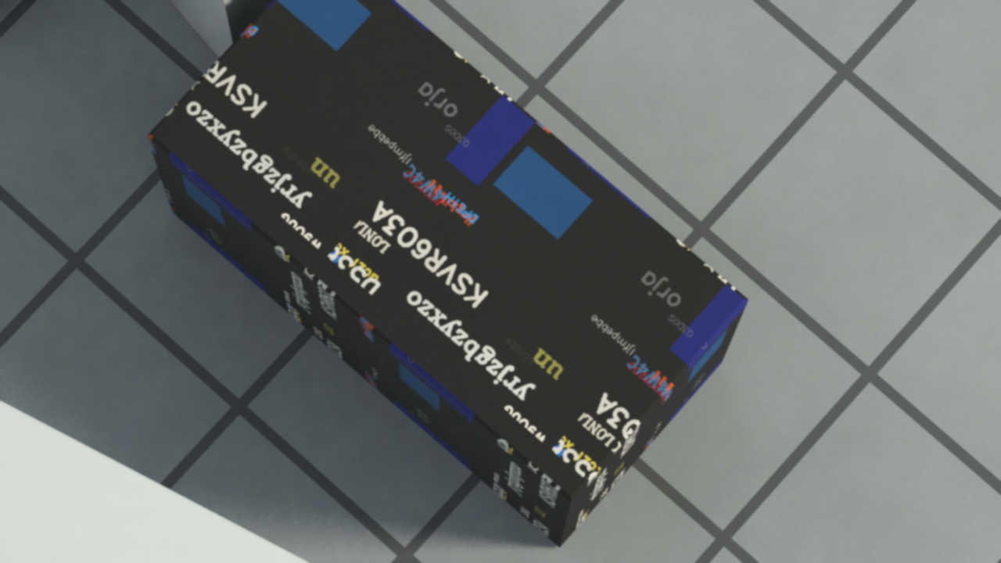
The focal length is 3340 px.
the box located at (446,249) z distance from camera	29.9 in.
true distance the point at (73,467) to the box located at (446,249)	8.0 in.
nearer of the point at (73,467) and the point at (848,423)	The point at (73,467).
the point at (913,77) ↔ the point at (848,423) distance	3.6 in.
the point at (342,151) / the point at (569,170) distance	2.1 in.
